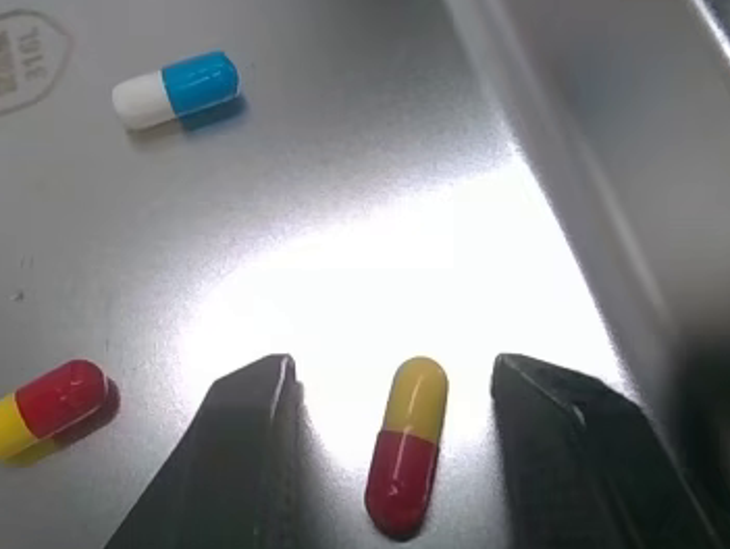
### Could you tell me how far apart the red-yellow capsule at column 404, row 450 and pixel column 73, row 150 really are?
It's about 64 mm.

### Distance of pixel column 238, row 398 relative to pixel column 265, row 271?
Looks like 28 mm.

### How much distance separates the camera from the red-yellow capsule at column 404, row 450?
The camera is 96 mm from the red-yellow capsule at column 404, row 450.

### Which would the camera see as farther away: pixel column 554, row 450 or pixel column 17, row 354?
I'd go with pixel column 17, row 354.

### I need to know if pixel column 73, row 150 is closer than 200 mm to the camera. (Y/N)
Y

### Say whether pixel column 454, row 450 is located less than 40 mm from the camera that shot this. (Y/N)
N

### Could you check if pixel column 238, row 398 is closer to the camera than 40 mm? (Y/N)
N

